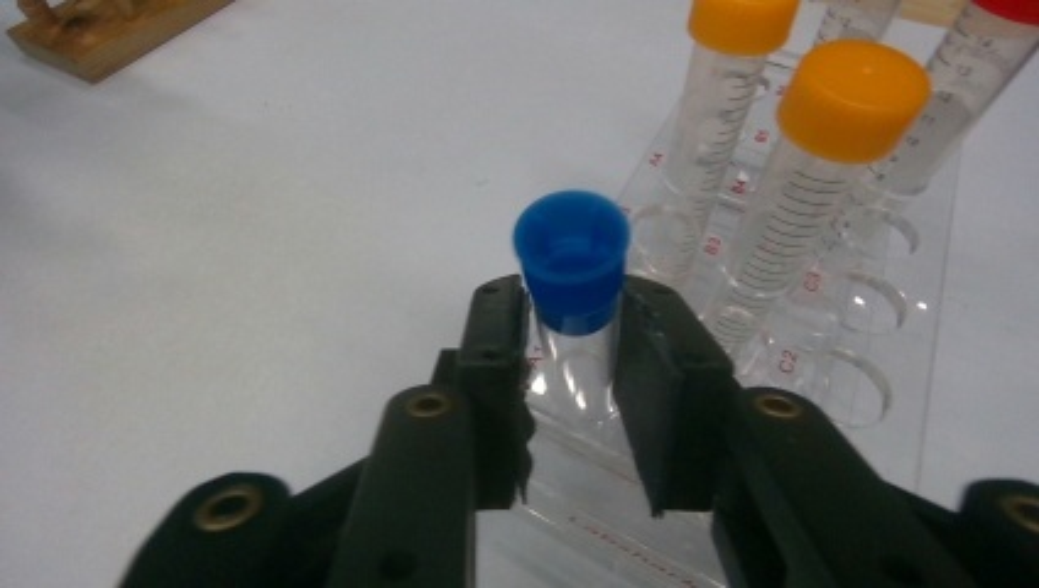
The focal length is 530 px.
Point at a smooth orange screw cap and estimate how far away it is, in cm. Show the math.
Location: (856, 94)
Endpoints: (824, 159), (881, 45)
Apparent span = sqrt((881 - 824)^2 + (159 - 45)^2) = 127 px
Actual span ≈ 2.1 cm
Depth = focal length * actual span / apparent span = 530 * 2.1 / 127 = 8.8 cm
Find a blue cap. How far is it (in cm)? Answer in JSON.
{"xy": [572, 238], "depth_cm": 7.6}
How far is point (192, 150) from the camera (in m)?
0.268
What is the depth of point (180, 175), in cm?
25.8
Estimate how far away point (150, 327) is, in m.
0.209
